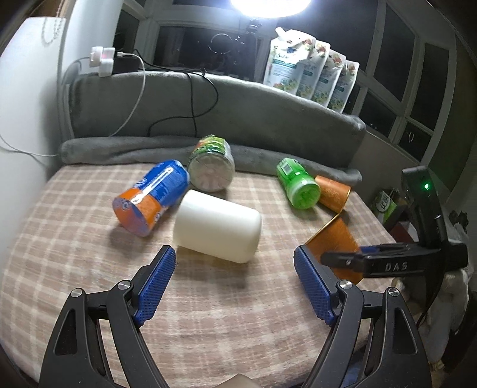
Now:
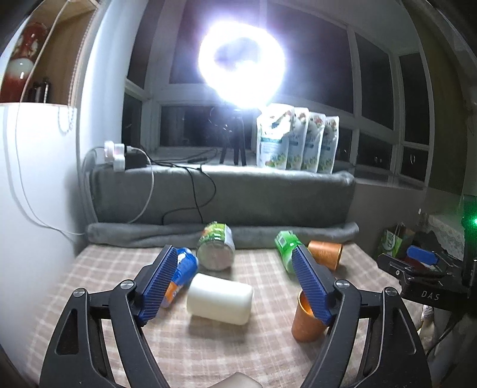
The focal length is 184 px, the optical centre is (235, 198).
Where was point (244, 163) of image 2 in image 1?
[251, 80]
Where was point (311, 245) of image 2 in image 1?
[318, 180]
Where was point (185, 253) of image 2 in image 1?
[174, 165]
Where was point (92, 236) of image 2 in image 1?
[66, 155]
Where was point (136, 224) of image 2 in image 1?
[118, 136]
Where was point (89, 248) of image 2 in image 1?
[62, 170]
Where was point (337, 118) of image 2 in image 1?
[357, 64]
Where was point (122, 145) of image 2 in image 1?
[113, 49]
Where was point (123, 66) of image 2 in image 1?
out of view
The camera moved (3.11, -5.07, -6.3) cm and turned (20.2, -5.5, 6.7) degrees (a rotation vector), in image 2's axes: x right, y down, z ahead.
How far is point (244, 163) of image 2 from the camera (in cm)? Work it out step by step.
Match in image 1: (251, 80)
Lens distortion: too large to triangulate
Depth ≈ 55.2 cm
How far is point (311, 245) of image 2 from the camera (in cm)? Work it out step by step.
Match in image 1: (318, 180)
Lens distortion: too large to triangulate
Depth ≈ 41.1 cm
